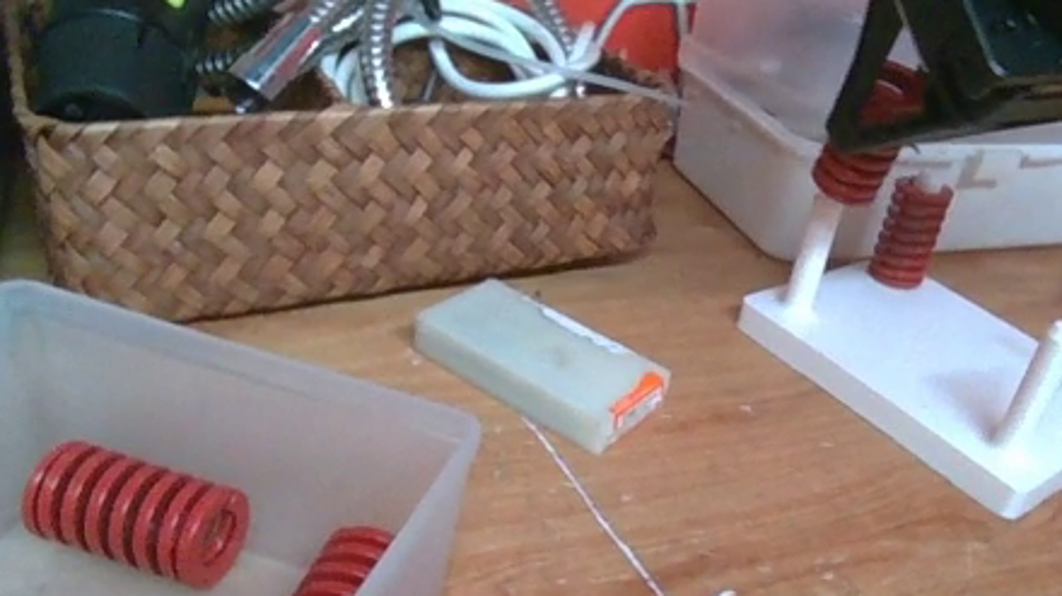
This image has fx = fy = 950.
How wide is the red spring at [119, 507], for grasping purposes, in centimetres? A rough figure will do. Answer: Just about 3 centimetres.
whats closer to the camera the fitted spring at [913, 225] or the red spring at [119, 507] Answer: That would be the red spring.
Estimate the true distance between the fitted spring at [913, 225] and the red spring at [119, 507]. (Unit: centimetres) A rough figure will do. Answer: Close to 37 centimetres.
